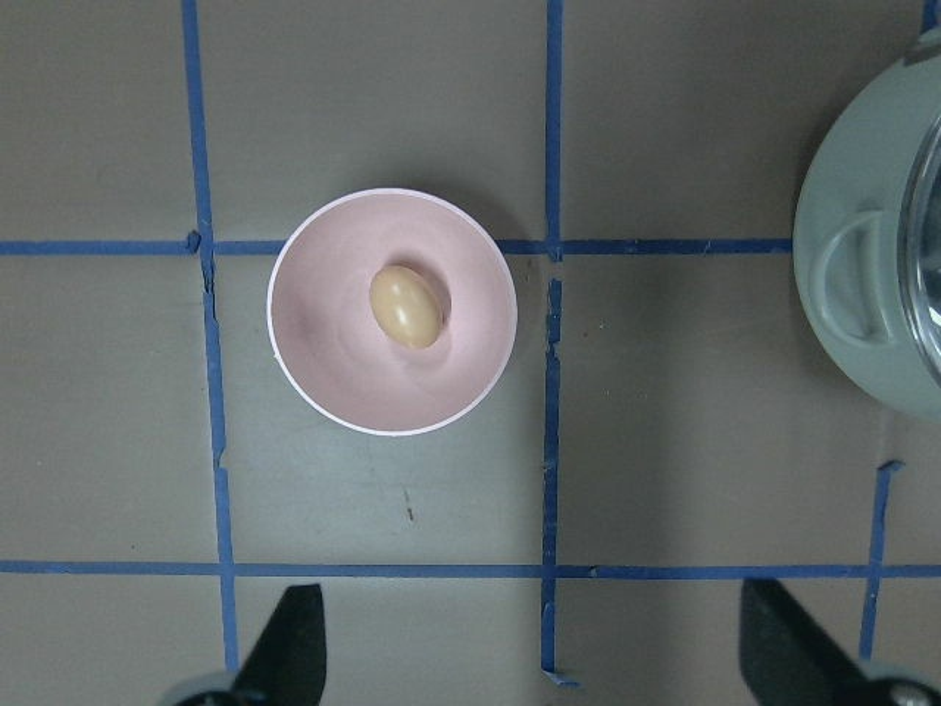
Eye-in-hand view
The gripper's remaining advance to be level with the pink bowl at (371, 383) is 0.30 meters.
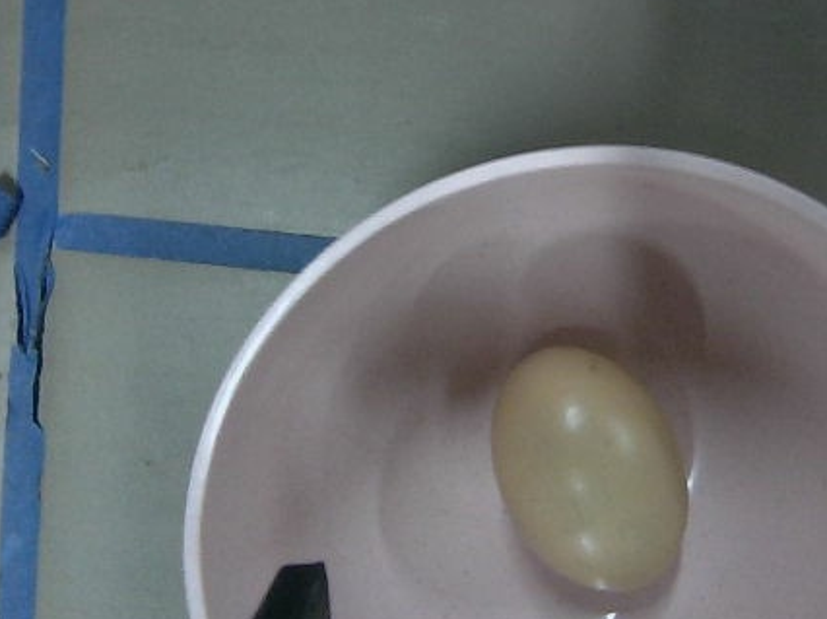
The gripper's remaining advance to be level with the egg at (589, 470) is 0.04 meters.
